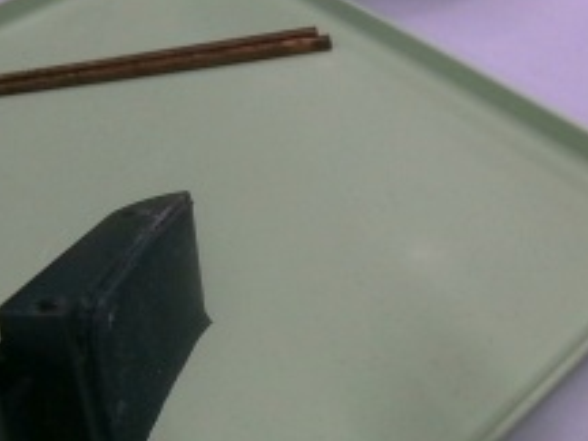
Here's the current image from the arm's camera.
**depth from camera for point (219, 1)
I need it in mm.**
361 mm

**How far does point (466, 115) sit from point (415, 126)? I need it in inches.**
0.9 in

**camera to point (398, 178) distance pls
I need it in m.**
0.233 m

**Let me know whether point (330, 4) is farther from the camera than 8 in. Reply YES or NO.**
YES

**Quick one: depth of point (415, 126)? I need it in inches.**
9.9 in

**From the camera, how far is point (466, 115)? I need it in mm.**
248 mm

